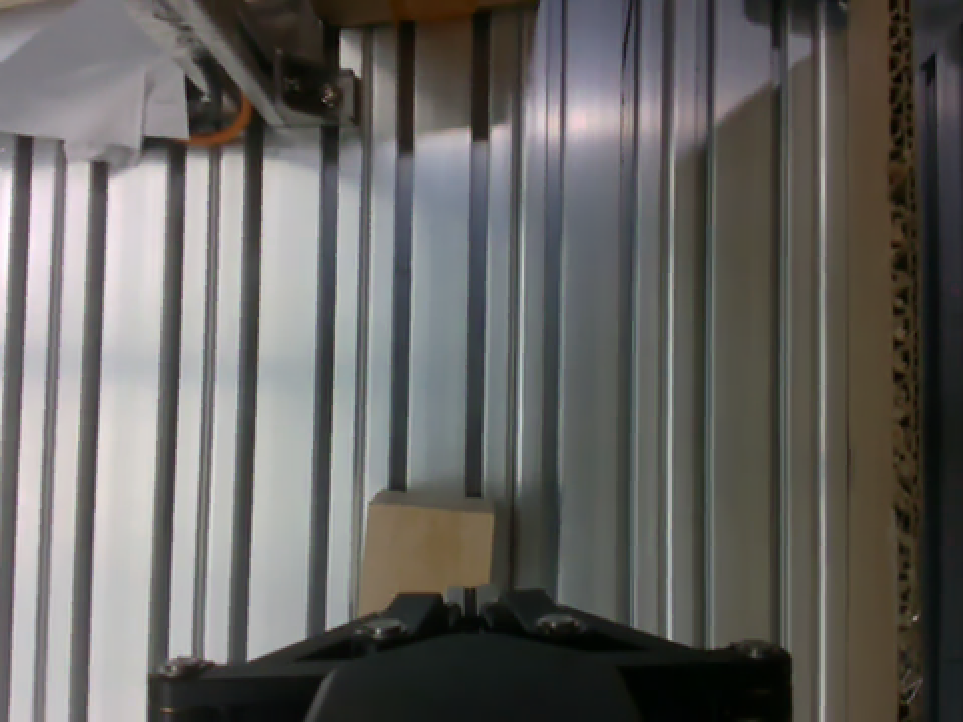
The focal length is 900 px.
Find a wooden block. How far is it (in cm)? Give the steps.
Position in the image: (430, 532)
Opposite edges: (365, 552), (491, 563)
Span in the image = sqrt((491 - 365)^2 + (563 - 552)^2) = 126 px
Actual span: about 5.8 cm
Depth = focal length * actual span / span in the image = 900 * 5.8 / 126 = 41.4 cm
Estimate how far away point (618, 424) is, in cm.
47.6
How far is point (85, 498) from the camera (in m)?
0.470
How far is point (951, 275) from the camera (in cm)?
48.1
